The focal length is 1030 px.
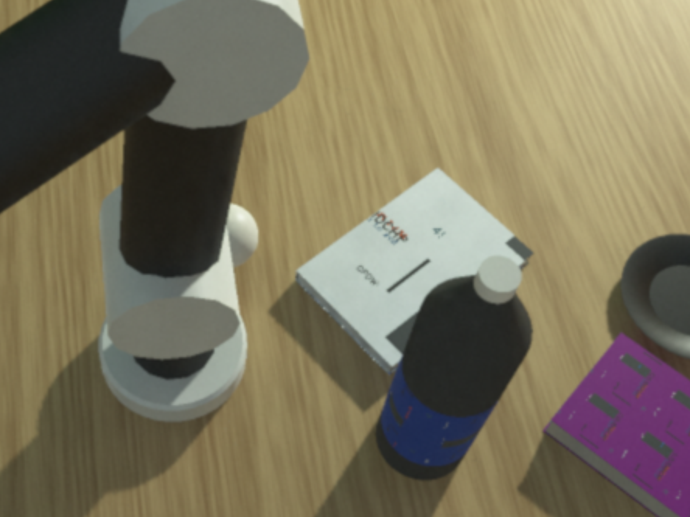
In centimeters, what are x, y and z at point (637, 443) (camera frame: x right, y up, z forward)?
(27.2, -17.3, 99.7)

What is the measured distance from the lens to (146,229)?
0.754 m

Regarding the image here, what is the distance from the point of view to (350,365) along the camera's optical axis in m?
1.035

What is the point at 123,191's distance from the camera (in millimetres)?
757

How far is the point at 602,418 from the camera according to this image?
1.006 metres

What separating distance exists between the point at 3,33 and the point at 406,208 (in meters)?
0.618

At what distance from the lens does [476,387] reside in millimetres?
800

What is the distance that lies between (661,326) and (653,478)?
0.577 ft

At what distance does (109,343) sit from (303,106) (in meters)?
0.386

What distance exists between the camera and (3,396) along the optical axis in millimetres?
973

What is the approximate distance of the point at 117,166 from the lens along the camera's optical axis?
1.129 metres

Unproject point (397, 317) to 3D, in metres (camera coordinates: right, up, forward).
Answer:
(0.051, -0.059, 1.047)

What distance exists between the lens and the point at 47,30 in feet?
1.804

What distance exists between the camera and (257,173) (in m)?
1.145

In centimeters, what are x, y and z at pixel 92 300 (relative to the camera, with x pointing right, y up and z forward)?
(-25.9, -4.3, 103.9)
